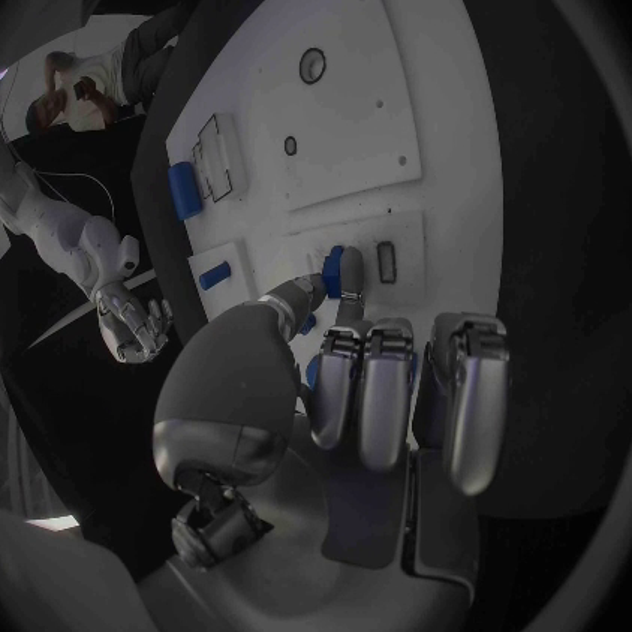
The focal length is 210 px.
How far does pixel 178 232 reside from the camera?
12.83 inches

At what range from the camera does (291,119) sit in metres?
0.12

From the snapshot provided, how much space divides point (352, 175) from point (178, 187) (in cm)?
22.4

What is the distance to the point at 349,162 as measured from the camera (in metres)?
0.12

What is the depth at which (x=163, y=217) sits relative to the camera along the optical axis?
0.34 m

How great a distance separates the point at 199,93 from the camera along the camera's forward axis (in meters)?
0.16

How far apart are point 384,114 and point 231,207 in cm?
17.9

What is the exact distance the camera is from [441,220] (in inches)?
4.31

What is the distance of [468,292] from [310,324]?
136 mm

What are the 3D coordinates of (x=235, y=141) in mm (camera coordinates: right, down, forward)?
(-77, -137, 161)

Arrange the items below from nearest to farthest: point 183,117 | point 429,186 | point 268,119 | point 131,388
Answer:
1. point 429,186
2. point 268,119
3. point 183,117
4. point 131,388

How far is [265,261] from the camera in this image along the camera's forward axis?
21.1 centimetres

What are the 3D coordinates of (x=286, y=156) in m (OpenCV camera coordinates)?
(-0.022, -0.099, 0.139)

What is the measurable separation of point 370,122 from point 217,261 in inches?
8.63

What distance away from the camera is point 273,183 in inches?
6.51

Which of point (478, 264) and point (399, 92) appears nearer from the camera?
point (399, 92)

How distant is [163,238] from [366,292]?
47.5 centimetres

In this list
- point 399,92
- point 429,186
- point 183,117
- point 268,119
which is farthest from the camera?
point 183,117

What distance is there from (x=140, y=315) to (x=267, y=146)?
30.9cm

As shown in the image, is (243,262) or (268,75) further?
(243,262)

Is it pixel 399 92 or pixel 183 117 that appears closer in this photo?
pixel 399 92

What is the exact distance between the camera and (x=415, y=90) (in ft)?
0.28

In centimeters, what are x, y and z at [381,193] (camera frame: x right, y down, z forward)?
(4.4, -6.5, 12.4)
